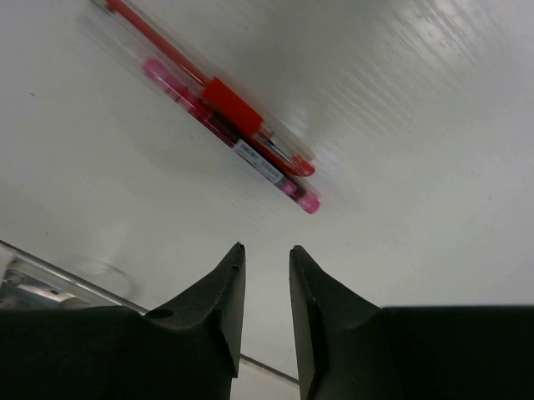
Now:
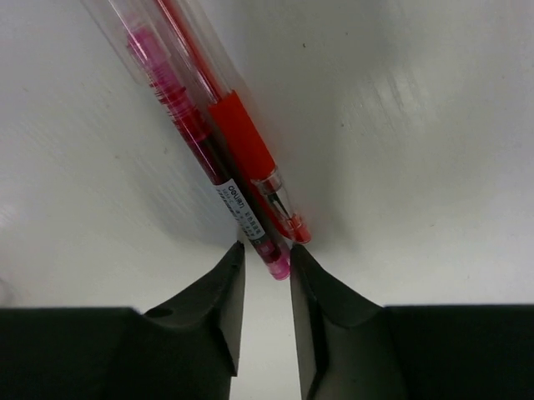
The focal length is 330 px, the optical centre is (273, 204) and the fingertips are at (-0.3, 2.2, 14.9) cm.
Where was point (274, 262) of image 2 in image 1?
[302, 198]
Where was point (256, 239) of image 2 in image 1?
[278, 182]
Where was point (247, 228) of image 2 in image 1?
[267, 175]
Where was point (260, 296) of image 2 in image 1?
[298, 230]
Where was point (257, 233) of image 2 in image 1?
[277, 177]
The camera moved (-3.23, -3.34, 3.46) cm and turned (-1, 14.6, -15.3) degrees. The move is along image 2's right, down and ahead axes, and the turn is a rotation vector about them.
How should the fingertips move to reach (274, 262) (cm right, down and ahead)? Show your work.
In image 1: (302, 198)
Lens distortion: small
Corrected for the turn = (302, 198) rotated by (1, -14.6, 15.3) degrees = (220, 189)
Parallax in y = 189 − 262 = -73 px
Pixels from centre = 189 − 204 = -15 px
Depth = (focal length × move down − pixels from centre × move ahead) / parallax = (330 × (-3.34) − (-15) × 3.46) / (-73) = (-1102.2 − (-51.9)) / (-73) = -1050.3 / (-73) = 14.4 cm
Right of the camera = (x − centre x) × depth / focal length = (274 − 273) × 14.4 / 330 = 0.0 cm
Down from the camera = (y − centre y) × depth / focal length = (262 − 204) × 14.4 / 330 = 2.5 cm
From the fingertips = (right, down, depth) − fingertips = (0.0, 2.5, 14.4) − (-0.3, 2.2, 14.9) = (0.3, 0.3, -0.5) cm
Between the fingers? yes
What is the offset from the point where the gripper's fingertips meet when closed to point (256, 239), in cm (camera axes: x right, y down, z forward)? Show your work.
In image 1: (278, 182)
Lens distortion: small
Corrected for the turn = (278, 182) rotated by (1, -14.6, 15.3) degrees = (200, 166)
Parallax in y = 166 − 239 = -73 px
Pixels from centre = 166 − 204 = -38 px
Depth = (focal length × move down − pixels from centre × move ahead) / parallax = (330 × (-3.34) − (-38) × 3.46) / (-73) = (-1102.2 − (-131.48)) / (-73) = -970.72 / (-73) = 13.3 cm
Right of the camera = (x − centre x) × depth / focal length = (256 − 273) × 13.3 / 330 = -0.7 cm
Down from the camera = (y − centre y) × depth / focal length = (239 − 204) × 13.3 / 330 = 1.4 cm
From the fingertips = (right, down, depth) − fingertips = (-0.7, 1.4, 13.3) − (-0.3, 2.2, 14.9) = (-0.4, -0.8, -1.6) cm
Between the fingers? maybe
